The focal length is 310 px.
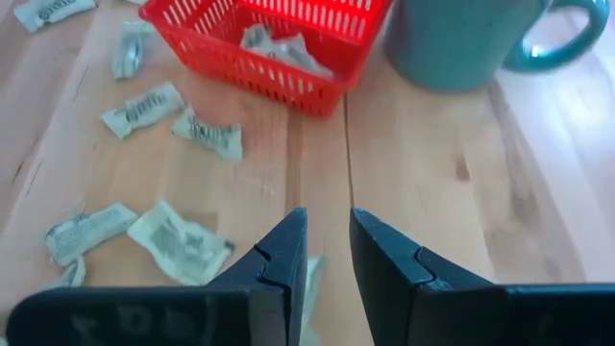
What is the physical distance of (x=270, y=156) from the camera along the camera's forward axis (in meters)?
0.226

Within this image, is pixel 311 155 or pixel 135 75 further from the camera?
pixel 135 75

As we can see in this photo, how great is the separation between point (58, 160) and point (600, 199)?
38.4cm

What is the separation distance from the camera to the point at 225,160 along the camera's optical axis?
0.223 meters

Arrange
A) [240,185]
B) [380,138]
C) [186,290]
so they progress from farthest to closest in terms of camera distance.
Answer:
1. [380,138]
2. [240,185]
3. [186,290]

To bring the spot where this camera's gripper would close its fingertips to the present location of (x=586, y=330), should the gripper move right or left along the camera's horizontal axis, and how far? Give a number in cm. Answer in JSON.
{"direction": "right", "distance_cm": 2.3}

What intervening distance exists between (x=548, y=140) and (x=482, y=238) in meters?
0.104

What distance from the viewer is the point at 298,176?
0.220 m

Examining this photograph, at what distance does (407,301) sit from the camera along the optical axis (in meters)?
0.065

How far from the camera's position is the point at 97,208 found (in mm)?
205

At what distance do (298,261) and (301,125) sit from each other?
17.7cm

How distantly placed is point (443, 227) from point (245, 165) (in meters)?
0.141

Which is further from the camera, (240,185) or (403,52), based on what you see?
(403,52)

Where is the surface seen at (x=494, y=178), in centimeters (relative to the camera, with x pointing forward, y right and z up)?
(22.5, 13.6, -0.5)

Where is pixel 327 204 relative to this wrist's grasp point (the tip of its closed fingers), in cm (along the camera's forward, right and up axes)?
(10.2, 0.4, -0.3)

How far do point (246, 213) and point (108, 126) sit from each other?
0.127 metres

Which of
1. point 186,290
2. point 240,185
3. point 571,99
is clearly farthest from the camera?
point 571,99

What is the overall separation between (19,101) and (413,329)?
31.1 cm

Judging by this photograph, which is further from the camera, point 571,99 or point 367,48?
point 571,99

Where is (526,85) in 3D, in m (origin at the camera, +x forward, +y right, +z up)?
(0.263, 0.186, 0.073)

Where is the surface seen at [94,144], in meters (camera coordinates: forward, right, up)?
(0.225, -0.153, 0.020)

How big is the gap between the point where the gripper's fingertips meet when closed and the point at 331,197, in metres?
0.105

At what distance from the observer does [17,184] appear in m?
0.210

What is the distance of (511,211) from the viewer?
0.214 m

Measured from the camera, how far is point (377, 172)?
223 millimetres

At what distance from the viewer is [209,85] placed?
9.90 inches

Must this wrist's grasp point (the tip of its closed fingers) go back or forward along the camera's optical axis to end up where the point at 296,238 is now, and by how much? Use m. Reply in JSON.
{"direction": "back", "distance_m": 0.029}
